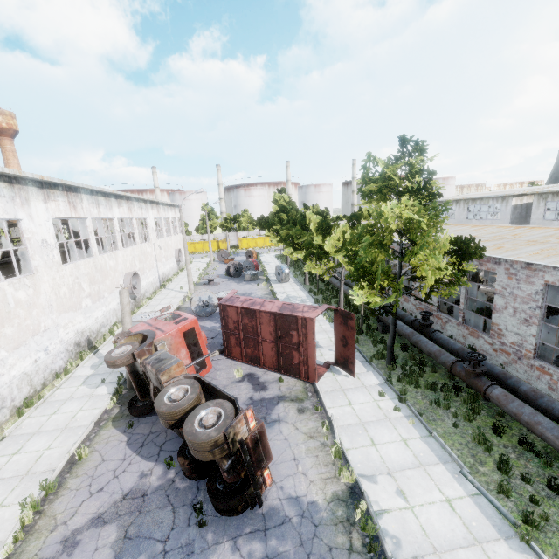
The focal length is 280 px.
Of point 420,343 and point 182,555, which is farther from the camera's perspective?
point 420,343

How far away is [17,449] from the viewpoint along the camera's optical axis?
386 inches

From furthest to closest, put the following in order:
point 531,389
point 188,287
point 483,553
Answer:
1. point 188,287
2. point 531,389
3. point 483,553

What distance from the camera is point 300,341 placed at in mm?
12250

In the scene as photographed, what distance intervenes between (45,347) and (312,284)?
2175 centimetres

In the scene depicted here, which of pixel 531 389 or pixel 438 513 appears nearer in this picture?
pixel 438 513

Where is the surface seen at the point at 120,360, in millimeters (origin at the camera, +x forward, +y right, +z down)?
(10211, -5792, 2952)

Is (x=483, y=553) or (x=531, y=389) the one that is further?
(x=531, y=389)

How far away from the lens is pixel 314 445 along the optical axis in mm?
9133

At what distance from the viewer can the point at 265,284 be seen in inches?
1199

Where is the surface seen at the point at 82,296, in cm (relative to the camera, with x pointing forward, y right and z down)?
(1720, -1212, 105)

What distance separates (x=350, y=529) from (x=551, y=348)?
14.1 meters

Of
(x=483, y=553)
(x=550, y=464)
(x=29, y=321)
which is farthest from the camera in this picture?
(x=29, y=321)

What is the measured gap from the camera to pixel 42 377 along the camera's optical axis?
13383 millimetres

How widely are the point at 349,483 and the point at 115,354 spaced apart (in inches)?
360

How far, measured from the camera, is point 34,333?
43.2 ft

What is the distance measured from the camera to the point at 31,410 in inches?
461

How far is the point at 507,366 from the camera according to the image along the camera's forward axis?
40.7 ft

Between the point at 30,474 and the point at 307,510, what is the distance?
866 cm

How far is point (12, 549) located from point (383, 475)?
9454 millimetres

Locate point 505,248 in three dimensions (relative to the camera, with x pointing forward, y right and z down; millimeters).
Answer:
(13203, 10666, -1465)

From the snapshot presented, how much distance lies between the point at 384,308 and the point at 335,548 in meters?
13.9

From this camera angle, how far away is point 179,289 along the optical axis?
3119cm
